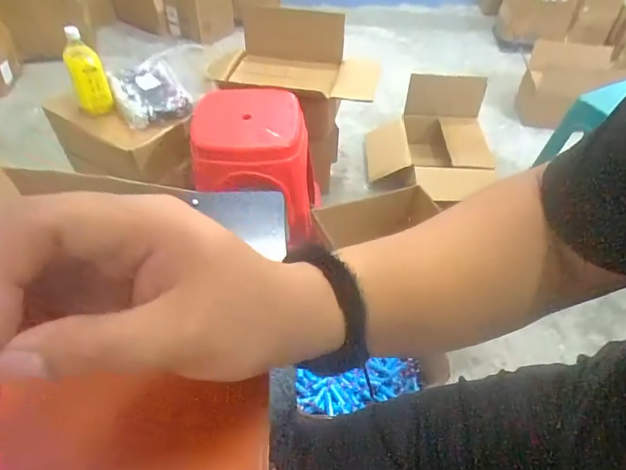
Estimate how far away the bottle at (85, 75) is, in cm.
106.8
